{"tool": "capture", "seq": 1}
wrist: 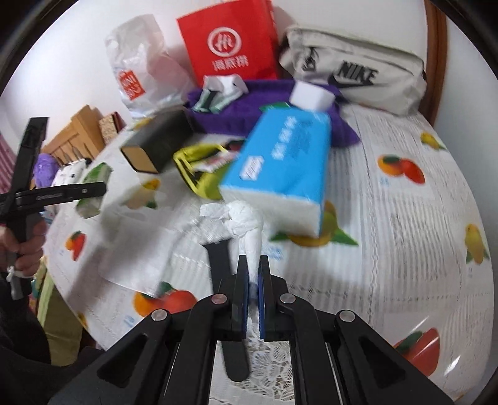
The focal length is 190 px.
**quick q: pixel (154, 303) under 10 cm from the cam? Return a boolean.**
False

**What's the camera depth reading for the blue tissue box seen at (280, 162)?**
About 16.3 cm.

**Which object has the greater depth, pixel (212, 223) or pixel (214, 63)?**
Pixel (214, 63).

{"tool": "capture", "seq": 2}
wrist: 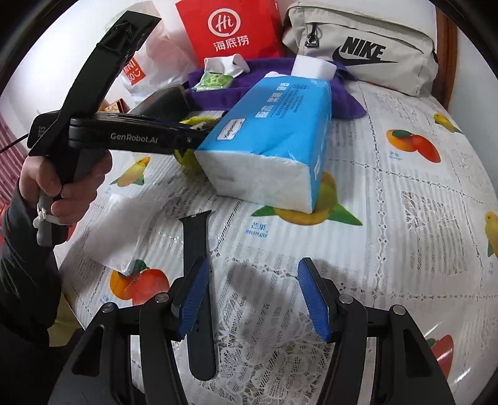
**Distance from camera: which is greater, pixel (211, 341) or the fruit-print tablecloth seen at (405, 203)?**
The fruit-print tablecloth seen at (405, 203).

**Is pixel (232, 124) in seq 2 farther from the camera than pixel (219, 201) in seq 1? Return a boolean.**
False

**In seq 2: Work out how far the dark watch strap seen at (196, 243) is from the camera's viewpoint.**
About 15.4 cm.

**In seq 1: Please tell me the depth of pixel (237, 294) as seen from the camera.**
About 7.8 cm.

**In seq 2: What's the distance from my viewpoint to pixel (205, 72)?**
About 35.0 cm.

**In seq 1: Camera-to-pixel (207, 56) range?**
About 37.6 cm.

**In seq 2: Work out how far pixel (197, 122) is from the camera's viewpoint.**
About 23.3 cm.

